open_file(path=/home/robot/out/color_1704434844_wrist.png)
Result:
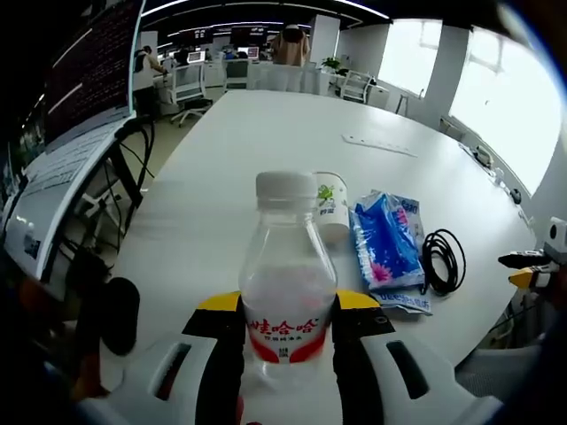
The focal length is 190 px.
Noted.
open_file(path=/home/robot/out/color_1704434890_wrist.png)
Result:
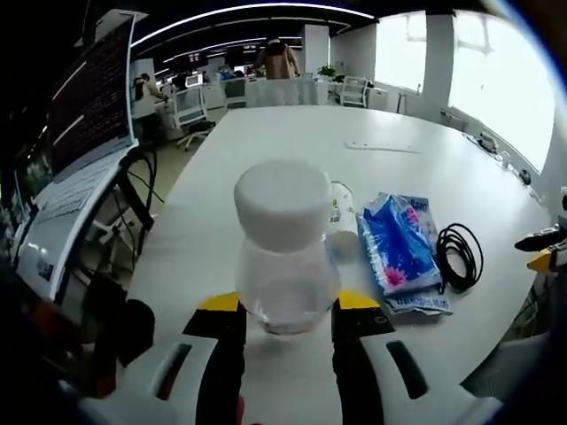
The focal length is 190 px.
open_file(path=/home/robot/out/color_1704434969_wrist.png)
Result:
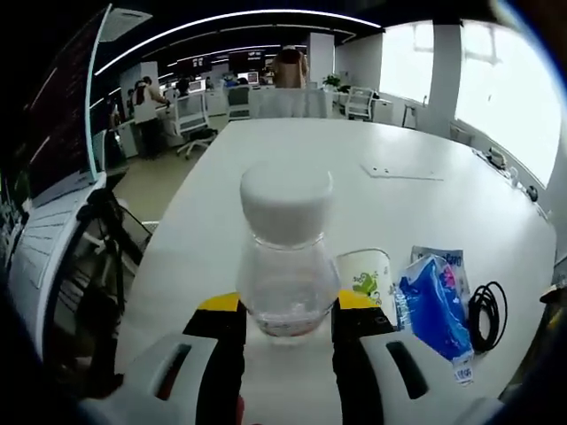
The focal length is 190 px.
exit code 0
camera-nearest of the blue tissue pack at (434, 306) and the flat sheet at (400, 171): The blue tissue pack.
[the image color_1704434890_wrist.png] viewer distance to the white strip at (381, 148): 49cm.
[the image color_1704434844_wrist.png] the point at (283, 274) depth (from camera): 9cm.
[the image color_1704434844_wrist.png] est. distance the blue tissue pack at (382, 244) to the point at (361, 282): 6cm.
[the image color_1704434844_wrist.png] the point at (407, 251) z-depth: 20cm.
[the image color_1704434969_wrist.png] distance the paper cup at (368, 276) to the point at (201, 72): 369cm.
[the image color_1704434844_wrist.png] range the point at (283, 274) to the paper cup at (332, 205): 15cm.
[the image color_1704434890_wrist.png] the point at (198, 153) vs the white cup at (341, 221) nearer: The white cup at (341, 221).
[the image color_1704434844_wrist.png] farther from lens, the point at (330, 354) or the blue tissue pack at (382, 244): The blue tissue pack at (382, 244).
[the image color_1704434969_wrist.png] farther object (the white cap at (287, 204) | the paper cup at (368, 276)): The paper cup.
